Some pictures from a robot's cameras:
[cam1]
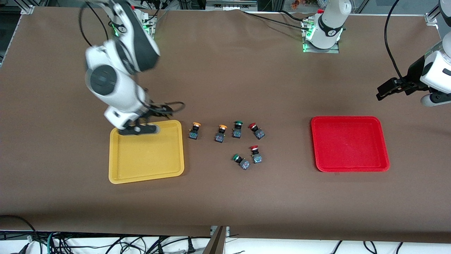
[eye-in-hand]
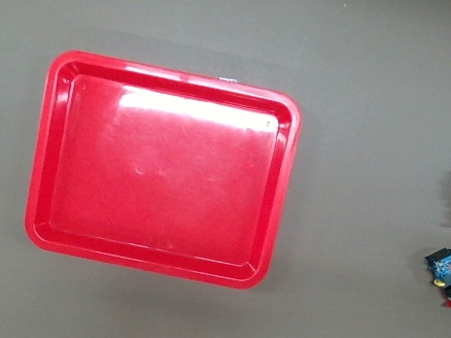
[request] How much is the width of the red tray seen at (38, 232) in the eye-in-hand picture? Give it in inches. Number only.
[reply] 12.9
